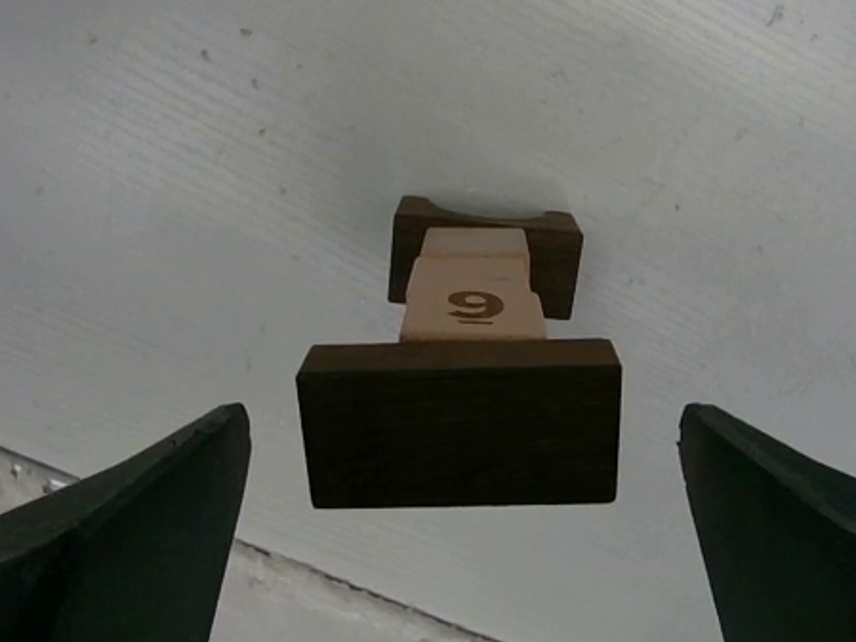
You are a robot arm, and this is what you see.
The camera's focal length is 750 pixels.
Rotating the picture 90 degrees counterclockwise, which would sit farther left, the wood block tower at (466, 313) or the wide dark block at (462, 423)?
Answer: the wood block tower
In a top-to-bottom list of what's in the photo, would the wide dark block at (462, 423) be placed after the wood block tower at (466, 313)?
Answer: yes
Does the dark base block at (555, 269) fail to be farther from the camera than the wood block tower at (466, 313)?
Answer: no
